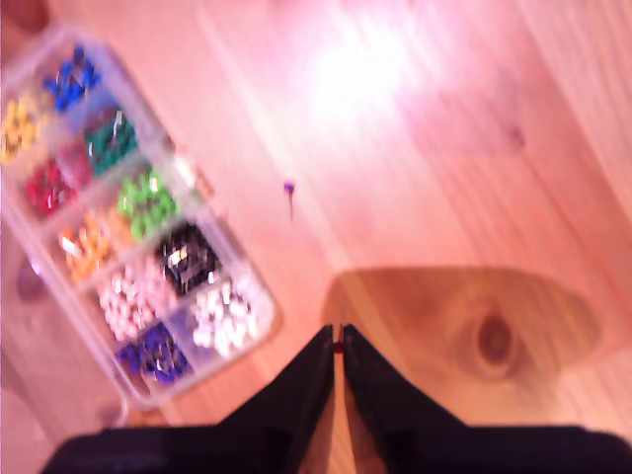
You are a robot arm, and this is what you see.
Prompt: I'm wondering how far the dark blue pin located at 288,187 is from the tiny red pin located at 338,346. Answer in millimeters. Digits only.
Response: 64

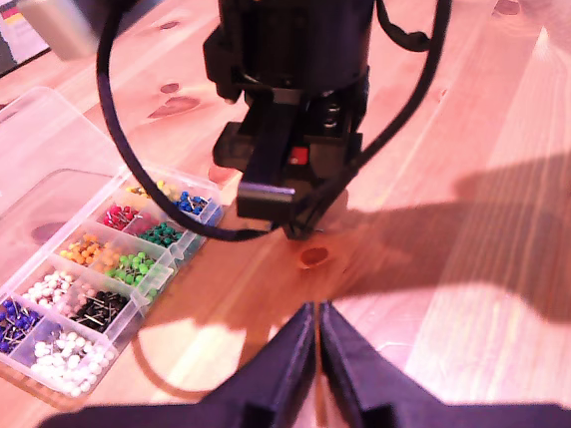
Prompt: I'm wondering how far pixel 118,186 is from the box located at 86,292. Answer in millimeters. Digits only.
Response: 72

